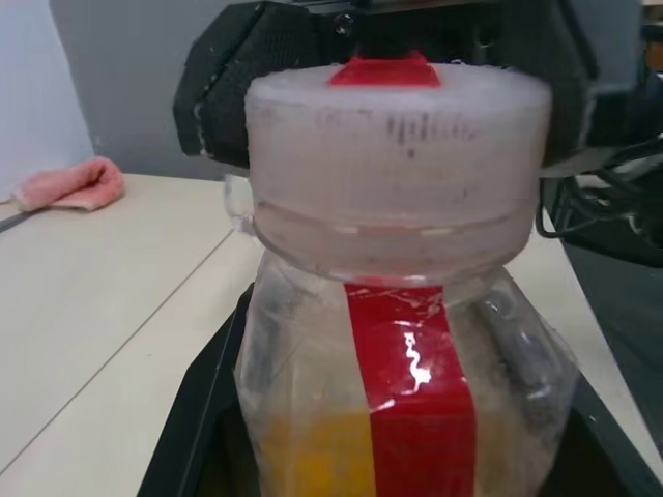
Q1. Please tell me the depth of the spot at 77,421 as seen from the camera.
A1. 26.1 cm.

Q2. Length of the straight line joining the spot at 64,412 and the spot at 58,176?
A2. 41.0 cm.

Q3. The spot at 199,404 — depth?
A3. 6.2 cm.

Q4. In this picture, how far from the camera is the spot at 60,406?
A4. 27.2 cm.

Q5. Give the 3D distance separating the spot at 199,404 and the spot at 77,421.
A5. 26.2 cm.

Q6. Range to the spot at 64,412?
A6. 26.8 cm.

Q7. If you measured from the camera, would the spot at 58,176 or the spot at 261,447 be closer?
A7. The spot at 261,447.

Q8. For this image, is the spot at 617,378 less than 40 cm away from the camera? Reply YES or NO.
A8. YES.

